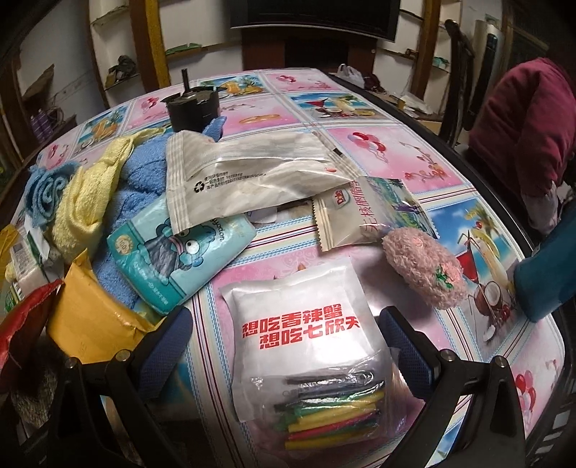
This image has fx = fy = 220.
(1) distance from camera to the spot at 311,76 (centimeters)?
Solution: 39.7 cm
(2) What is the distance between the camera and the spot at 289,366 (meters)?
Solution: 0.086 m
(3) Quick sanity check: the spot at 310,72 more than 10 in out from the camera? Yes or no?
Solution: yes
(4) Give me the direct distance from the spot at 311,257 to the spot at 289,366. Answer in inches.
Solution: 2.7 in
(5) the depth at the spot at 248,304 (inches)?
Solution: 4.3 in
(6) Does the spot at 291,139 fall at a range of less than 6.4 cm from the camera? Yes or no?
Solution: no
